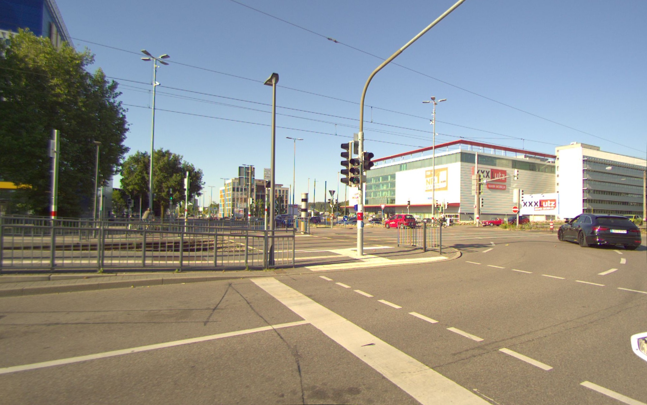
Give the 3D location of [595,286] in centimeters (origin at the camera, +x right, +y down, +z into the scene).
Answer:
(537, 155, 661)

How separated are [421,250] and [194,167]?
4777 centimetres

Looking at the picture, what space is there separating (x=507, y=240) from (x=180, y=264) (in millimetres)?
14359

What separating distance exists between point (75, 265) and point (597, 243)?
1892cm

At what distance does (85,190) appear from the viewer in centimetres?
3171

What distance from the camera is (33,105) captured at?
27661 millimetres

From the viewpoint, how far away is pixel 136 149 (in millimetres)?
49683

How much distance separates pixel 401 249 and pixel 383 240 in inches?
129

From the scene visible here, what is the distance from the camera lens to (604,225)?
43.8 feet

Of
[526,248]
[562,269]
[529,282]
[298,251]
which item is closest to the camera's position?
[529,282]

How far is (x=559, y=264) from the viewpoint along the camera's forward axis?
30.6ft

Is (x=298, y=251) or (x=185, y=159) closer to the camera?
(x=298, y=251)

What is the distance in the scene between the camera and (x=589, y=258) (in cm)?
1040

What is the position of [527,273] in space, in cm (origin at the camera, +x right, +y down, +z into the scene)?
(479, 157, 790)

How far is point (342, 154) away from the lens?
10.7 m

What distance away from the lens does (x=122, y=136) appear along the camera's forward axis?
32.8m

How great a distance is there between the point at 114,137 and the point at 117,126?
5.96 ft

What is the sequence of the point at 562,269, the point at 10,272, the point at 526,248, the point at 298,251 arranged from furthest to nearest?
the point at 526,248
the point at 298,251
the point at 562,269
the point at 10,272

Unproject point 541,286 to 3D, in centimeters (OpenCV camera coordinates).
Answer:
(432, 157, 664)

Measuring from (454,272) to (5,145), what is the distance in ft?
110

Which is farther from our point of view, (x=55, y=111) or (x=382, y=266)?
(x=55, y=111)

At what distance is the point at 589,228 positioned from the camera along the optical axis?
1380 centimetres

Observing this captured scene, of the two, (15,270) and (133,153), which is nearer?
(15,270)
